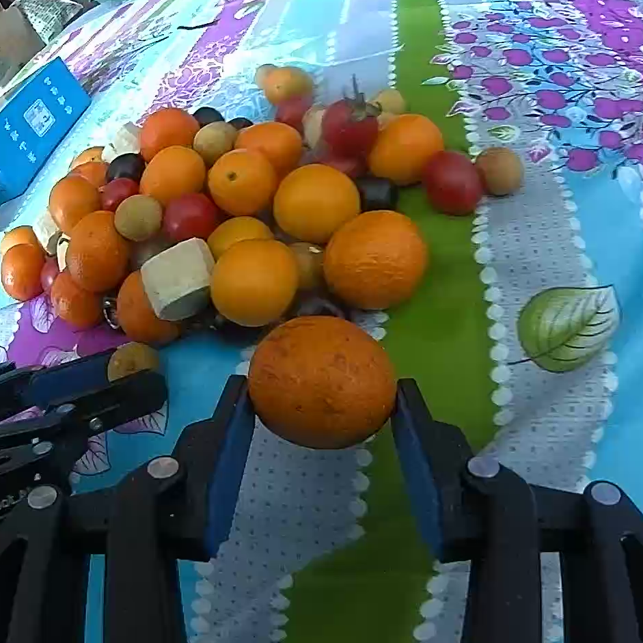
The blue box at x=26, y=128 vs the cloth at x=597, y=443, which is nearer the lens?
cloth
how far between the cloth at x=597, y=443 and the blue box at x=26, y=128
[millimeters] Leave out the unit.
521
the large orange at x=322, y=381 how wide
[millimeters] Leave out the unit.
40
